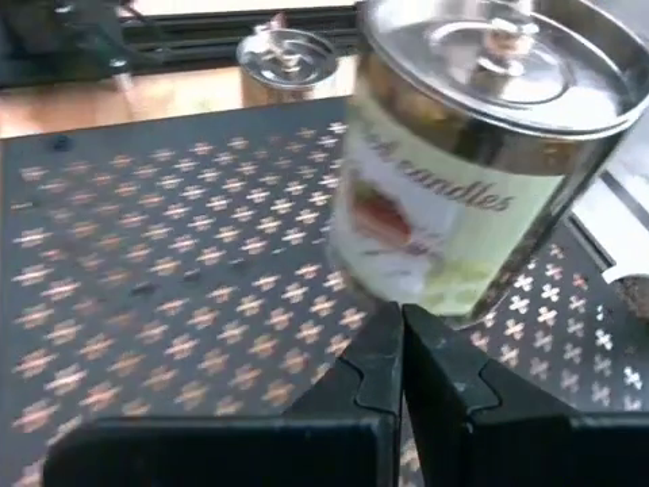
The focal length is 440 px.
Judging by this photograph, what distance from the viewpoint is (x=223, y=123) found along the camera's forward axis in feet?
0.680

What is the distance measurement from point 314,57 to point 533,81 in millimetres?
272

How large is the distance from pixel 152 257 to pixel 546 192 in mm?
131

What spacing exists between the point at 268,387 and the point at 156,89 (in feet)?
1.241

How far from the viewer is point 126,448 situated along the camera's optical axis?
3.6 centimetres

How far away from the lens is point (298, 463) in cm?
3.5

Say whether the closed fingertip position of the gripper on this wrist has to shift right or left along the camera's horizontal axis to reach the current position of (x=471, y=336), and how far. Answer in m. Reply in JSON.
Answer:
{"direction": "right", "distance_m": 0.032}

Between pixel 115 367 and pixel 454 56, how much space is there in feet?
0.421

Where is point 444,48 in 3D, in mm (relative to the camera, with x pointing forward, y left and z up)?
(96, -27, 44)

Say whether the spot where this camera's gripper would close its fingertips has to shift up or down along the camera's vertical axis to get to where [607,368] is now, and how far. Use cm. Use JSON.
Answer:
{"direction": "down", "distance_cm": 2.7}

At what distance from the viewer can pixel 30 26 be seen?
1.263 ft

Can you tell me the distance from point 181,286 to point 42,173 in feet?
0.251

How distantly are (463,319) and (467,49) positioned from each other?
8.7 centimetres

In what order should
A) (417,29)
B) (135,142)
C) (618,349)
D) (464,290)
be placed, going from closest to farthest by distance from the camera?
(417,29), (464,290), (618,349), (135,142)

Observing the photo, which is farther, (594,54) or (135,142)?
(135,142)

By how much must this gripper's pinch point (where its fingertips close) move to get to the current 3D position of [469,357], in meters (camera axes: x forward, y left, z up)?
(-0.035, -0.004, -0.001)

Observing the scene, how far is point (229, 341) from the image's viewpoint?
146mm

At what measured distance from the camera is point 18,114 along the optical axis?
1.291 feet

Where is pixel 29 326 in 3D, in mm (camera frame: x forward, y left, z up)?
(143, 90, -26)

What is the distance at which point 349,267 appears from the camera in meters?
0.152

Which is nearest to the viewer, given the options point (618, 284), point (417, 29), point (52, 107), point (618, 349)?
point (417, 29)

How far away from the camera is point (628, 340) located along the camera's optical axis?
0.157 metres

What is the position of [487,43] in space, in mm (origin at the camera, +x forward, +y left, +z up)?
(101, -39, 48)

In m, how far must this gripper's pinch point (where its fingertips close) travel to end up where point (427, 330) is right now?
0.022

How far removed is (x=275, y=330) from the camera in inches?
5.88

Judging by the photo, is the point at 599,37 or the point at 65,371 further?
the point at 65,371

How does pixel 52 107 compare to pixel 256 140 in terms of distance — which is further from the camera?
pixel 52 107
